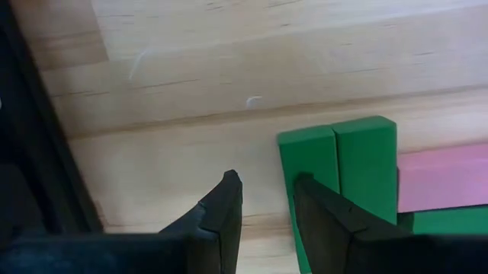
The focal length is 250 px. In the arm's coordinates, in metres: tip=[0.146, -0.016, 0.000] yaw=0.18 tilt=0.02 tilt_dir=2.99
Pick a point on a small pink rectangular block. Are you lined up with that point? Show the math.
Small pink rectangular block: pixel (443, 175)
Spot straight below the gripper: (267, 167)
Offset right in the image: about 0.075 m
Offset up in the image: about 0.004 m
Image right, in the arm's axes = (cos(yaw), sin(yaw)) = (cos(0.18), sin(0.18)) = (0.984, 0.179)
Image up, in the arm's axes = (-sin(yaw), cos(yaw)) = (-0.179, 0.984)
Move = offset right * image right + offset up * image up = 0.075 * (0.984, 0.179) + 0.004 * (-0.179, 0.984) = (0.073, 0.017) m
Target = tip + move = (0.146, -0.016) + (0.073, 0.017) = (0.219, 0.001) m
Length of the move = sqrt(0.073^2 + 0.017^2) = 0.075 m
Lined up (within 0.02 m)? 0.075 >= 0.02, so no
